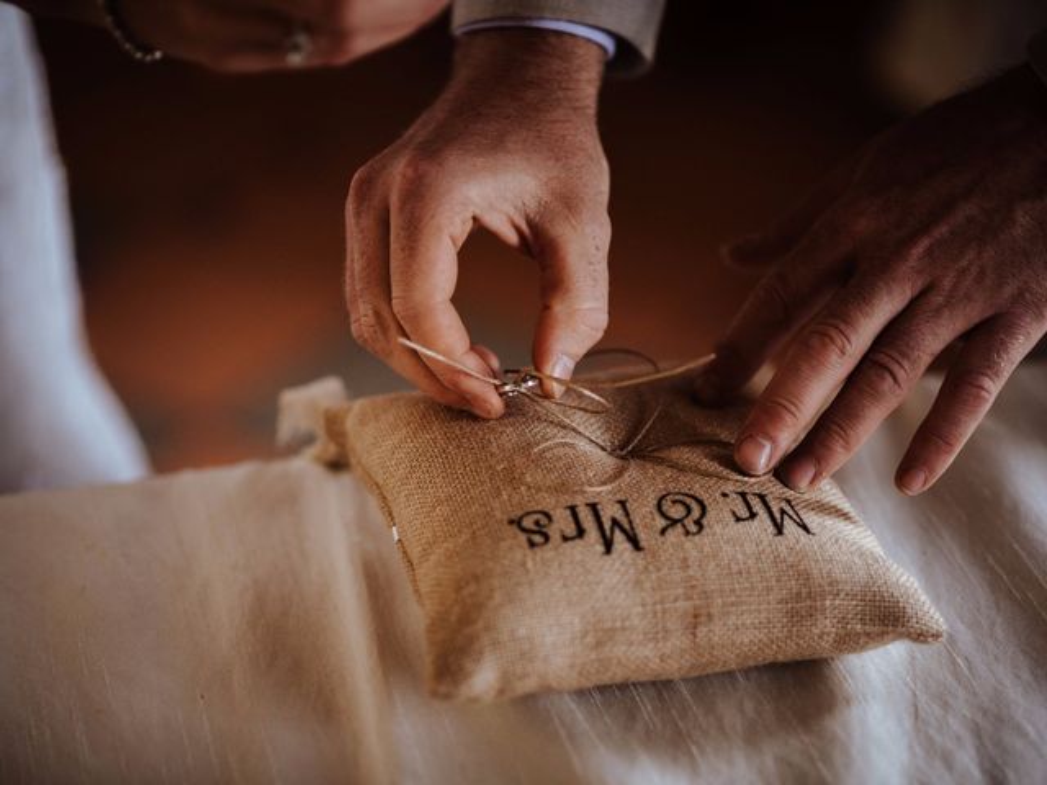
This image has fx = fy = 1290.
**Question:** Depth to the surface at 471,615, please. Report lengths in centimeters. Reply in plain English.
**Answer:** Maybe 39.5 cm.

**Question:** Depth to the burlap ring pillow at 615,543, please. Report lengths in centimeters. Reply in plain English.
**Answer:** Maybe 41.3 cm.

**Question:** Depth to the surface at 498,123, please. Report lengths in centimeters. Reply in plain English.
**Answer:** Maybe 46.3 cm.

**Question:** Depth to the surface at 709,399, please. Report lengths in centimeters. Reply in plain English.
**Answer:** Maybe 48.9 cm.

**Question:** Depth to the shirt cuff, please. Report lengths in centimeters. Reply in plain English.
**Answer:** Maybe 50.4 cm.

